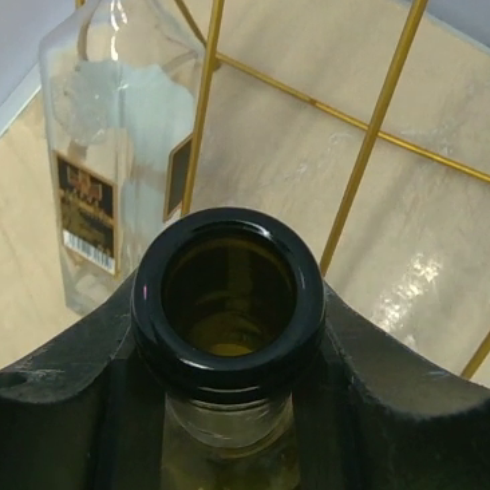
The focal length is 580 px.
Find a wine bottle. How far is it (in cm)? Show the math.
Position in the image: (119, 52)
Endpoints: (45, 97), (197, 82)
Size in the image = sqrt((197 - 45)^2 + (97 - 82)^2) = 153 px
Actual size ≈ 7.3 cm
Depth = focal length * actual size / size in the image = 580 * 7.3 / 153 = 27.7 cm
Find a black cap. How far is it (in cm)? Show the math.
Position in the image: (202, 376)
Endpoints: (228, 209), (228, 403)
Size in the image = 403 - 209 = 194 px
Actual size ≈ 3.4 cm
Depth = focal length * actual size / size in the image = 580 * 3.4 / 194 = 10.2 cm
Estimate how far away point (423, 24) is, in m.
0.42
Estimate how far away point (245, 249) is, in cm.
10.9
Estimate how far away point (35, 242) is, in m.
0.45
